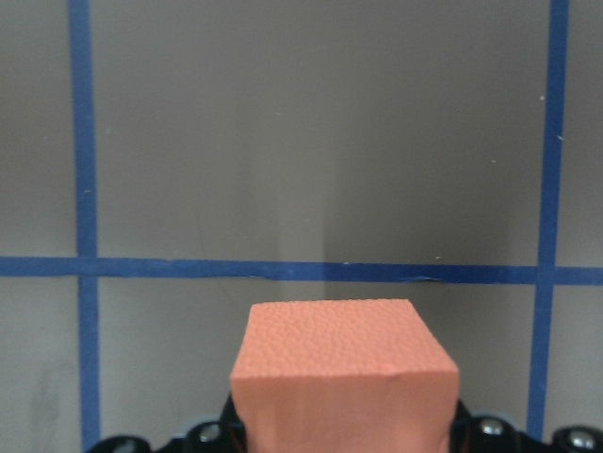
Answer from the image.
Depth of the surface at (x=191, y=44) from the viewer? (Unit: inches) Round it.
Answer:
It's roughly 8 in from the lens.
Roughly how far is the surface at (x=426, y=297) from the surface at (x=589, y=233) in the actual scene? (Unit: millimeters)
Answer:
Estimated: 93 mm.
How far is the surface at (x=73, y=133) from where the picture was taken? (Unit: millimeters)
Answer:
Maybe 211 mm.
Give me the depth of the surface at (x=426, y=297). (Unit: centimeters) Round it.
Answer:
About 23 cm.
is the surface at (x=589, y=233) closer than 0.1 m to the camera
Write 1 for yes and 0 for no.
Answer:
0
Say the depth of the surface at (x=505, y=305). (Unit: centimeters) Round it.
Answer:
The surface at (x=505, y=305) sits about 23 cm away.
